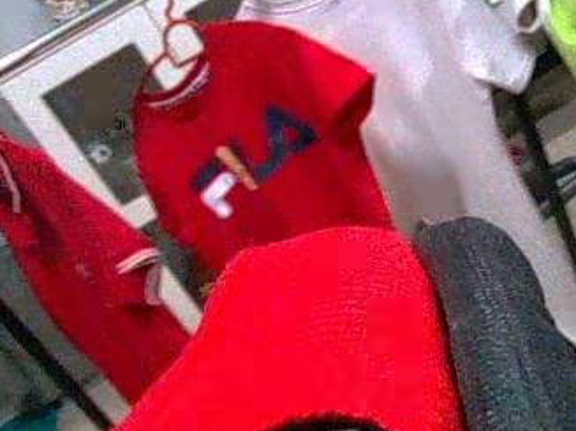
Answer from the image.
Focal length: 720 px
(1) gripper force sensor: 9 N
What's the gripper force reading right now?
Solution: The gripper force sensor reads 9 N.
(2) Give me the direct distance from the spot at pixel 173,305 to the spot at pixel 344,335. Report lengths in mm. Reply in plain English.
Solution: distance from the spot at pixel 173,305 to the spot at pixel 344,335 is roughly 914mm
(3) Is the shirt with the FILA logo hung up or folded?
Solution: It's hung up on a hanger.
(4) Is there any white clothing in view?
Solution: Yes, on the right
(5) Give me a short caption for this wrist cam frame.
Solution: T-shirts hanging indoors
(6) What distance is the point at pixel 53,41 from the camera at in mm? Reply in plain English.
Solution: The picture puts the point at pixel 53,41 at a depth of 963mm.
